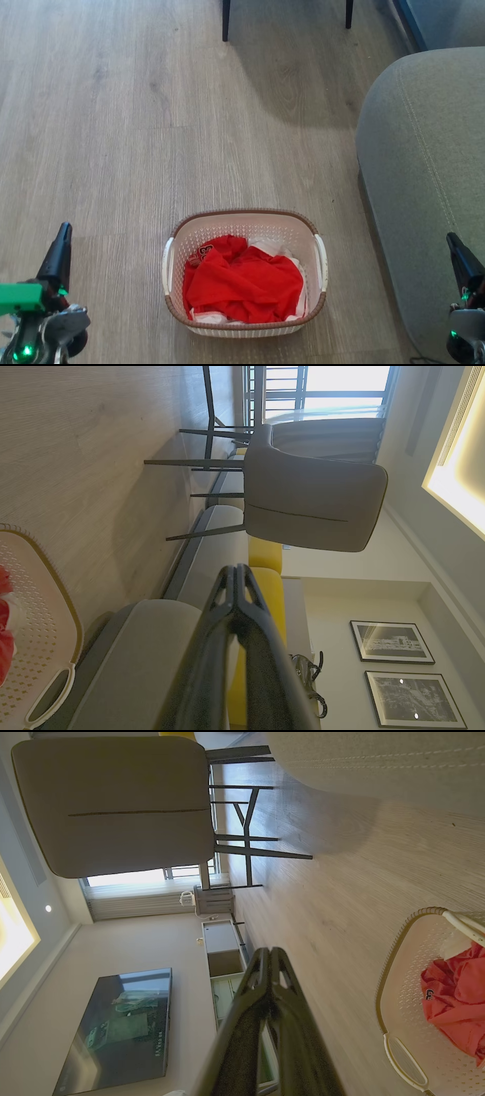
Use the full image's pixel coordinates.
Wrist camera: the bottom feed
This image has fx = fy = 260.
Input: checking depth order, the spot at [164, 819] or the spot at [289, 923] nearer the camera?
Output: Pretty sure it's the spot at [164, 819].
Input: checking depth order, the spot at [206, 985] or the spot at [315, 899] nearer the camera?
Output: Pretty sure it's the spot at [315, 899].
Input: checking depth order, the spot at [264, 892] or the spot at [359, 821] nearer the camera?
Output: Pretty sure it's the spot at [359, 821].
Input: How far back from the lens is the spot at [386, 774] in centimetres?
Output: 20.7 centimetres, roughly.
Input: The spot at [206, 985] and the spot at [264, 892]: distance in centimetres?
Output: Just about 114.7 centimetres.
